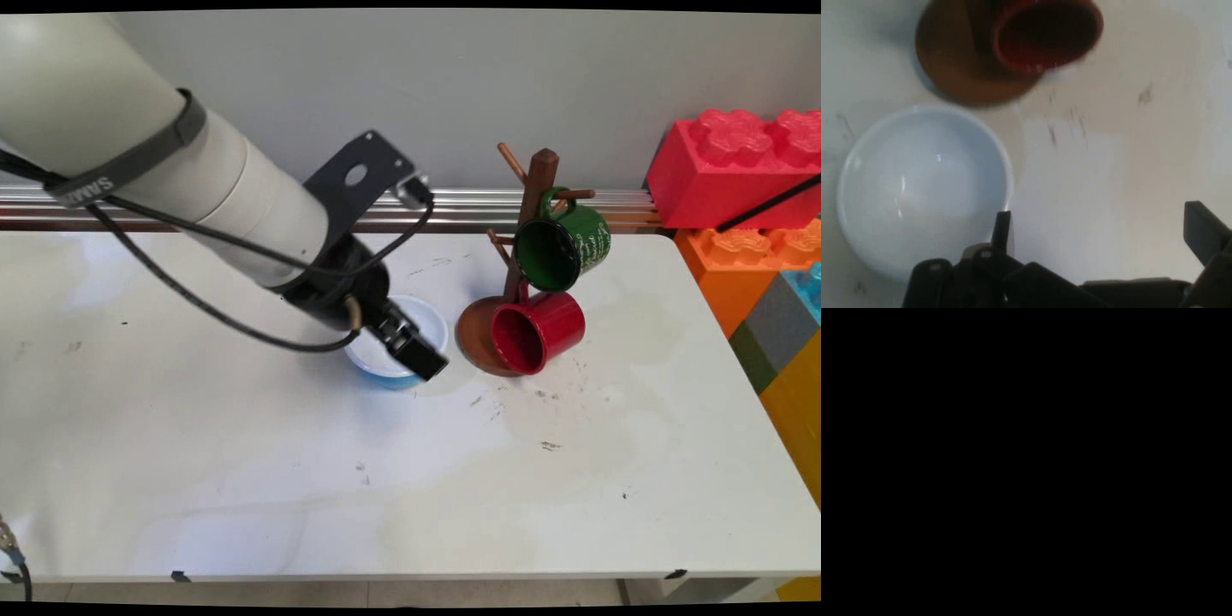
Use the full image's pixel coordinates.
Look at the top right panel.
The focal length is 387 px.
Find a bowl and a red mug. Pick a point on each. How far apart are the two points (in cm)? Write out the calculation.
Bowl: at (918, 185), depth ~ 37.5 cm
Red mug: at (1046, 31), depth ~ 38.8 cm
Gap across the image ~ 19.6 cm
Depth gap = 38.8 - 37.5 = 1.3 cm
Distance = sqrt(gap across the image**2 + depth gap**2) = sqrt(19.6**2 + 1.3**2) = 19.6 cm
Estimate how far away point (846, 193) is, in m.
0.33
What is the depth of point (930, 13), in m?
0.42
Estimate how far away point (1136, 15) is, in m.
0.46
